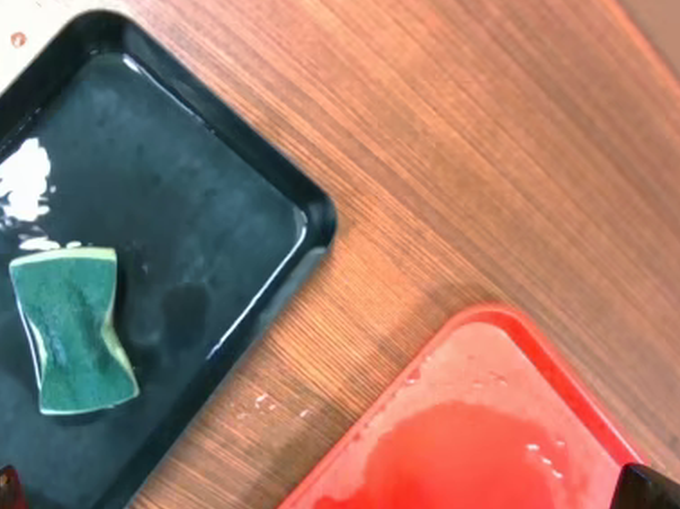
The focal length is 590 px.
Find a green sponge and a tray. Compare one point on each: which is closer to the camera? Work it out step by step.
Green sponge: pixel (62, 277), depth ≈ 31.5 cm
Tray: pixel (110, 160), depth ≈ 34.9 cm
Depths: 31.5 < 34.9
Answer: green sponge
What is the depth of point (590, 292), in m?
0.455
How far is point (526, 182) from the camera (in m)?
0.436
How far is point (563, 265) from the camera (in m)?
0.447
